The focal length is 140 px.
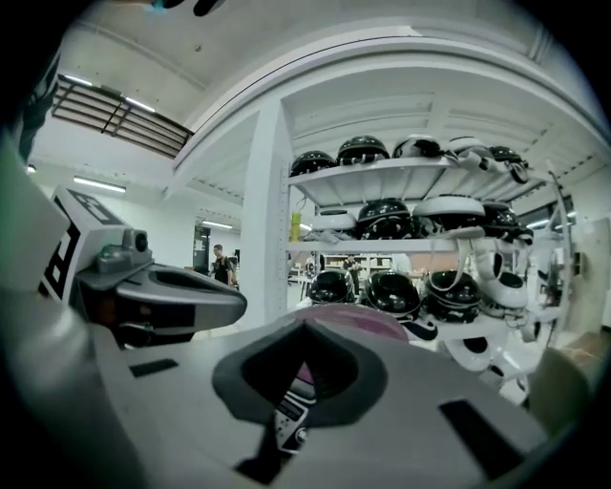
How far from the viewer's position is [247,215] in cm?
84.9

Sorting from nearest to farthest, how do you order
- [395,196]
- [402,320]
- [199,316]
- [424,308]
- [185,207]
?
[199,316]
[402,320]
[424,308]
[395,196]
[185,207]

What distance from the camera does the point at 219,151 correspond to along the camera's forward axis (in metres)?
1.415

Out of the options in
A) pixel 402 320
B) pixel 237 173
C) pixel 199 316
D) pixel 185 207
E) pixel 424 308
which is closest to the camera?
pixel 199 316

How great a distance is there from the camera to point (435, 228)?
551mm

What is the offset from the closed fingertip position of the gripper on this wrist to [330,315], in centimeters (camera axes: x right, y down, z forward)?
(6.4, 10.8, 21.0)

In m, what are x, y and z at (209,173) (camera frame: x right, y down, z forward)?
(-1.809, -1.373, 2.223)

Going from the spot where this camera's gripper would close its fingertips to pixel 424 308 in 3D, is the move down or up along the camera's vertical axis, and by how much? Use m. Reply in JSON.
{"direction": "down", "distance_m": 0.331}

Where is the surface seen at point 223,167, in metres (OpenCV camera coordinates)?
(-1.429, -1.372, 2.112)

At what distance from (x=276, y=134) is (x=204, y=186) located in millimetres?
2612

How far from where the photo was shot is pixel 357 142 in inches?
24.90

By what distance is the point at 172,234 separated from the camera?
2731 mm

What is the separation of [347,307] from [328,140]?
79.67 inches

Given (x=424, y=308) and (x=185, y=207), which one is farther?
(x=185, y=207)

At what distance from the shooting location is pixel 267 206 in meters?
0.795

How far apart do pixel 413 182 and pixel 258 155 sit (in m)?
1.060

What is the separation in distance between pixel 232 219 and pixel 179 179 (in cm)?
287.0

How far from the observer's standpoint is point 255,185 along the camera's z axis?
0.842 metres

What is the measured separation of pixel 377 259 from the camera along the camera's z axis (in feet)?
14.991

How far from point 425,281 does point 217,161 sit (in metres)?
2.990

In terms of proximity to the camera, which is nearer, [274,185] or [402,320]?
[402,320]

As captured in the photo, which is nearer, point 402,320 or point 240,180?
point 402,320

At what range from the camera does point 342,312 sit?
12.44 inches

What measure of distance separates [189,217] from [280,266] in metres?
3.803

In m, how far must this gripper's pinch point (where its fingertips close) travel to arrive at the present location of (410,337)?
0.684

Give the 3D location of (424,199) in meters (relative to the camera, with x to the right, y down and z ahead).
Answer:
(0.962, -0.390, 0.952)

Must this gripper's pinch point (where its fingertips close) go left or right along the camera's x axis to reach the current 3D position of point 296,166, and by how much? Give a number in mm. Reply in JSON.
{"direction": "left", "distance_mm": 55}
